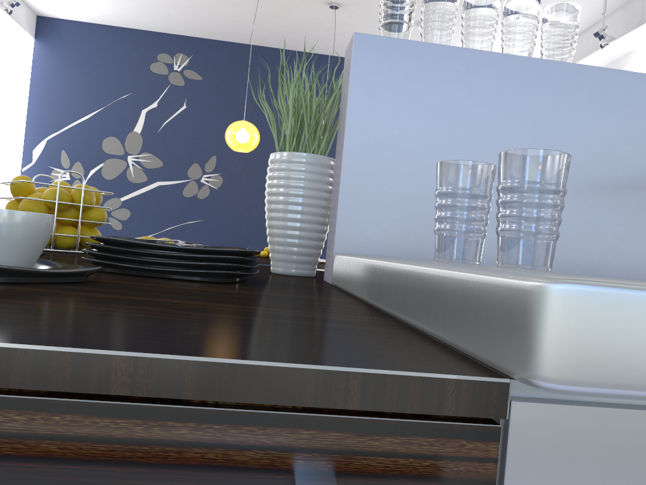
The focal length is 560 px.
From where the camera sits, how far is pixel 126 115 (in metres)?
7.12

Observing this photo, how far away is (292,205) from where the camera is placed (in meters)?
1.11

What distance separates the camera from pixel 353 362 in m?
0.29

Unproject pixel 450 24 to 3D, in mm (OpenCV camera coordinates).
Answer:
(235, -401, 1033)

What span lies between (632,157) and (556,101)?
0.59 feet

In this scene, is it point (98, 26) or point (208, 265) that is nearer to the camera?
point (208, 265)

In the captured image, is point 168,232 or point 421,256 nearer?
point 421,256

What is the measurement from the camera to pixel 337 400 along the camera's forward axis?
0.27 m

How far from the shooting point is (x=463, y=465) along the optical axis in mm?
281

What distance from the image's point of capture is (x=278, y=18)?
639 cm

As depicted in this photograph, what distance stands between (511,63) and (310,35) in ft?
20.3

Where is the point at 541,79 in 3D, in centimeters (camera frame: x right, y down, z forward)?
(40, -30, 103)

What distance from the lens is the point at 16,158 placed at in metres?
7.25

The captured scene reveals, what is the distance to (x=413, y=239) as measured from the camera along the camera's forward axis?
1.00 m

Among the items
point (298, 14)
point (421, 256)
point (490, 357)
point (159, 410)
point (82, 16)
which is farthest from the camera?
point (82, 16)

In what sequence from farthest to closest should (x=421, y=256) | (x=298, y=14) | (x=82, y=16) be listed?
(x=82, y=16) > (x=298, y=14) > (x=421, y=256)

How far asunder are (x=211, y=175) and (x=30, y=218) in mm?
6851

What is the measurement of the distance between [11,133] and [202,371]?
26.8ft

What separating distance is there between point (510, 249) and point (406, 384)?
1.08 feet

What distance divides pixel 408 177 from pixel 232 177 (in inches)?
254

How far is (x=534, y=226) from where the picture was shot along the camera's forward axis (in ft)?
1.81

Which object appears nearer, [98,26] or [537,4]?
[537,4]

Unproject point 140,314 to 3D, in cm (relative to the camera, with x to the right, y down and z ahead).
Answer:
(-13, 5, 38)
